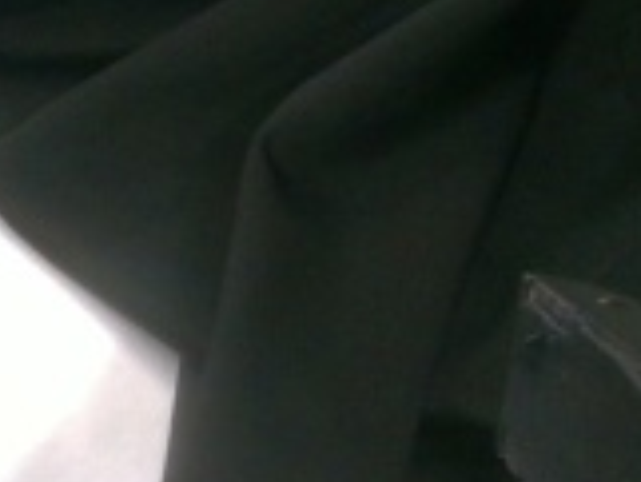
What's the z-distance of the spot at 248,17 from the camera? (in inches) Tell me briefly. Maybe 6.9 inches.
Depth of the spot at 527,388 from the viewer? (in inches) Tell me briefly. The spot at 527,388 sits about 3.8 inches away.
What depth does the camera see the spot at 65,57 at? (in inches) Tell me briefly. Estimated at 7.0 inches.
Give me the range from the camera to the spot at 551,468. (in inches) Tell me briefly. I'd estimate 3.6 inches.
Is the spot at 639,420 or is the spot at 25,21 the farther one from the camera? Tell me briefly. the spot at 25,21
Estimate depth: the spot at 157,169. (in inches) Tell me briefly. Roughly 6.5 inches from the viewpoint.
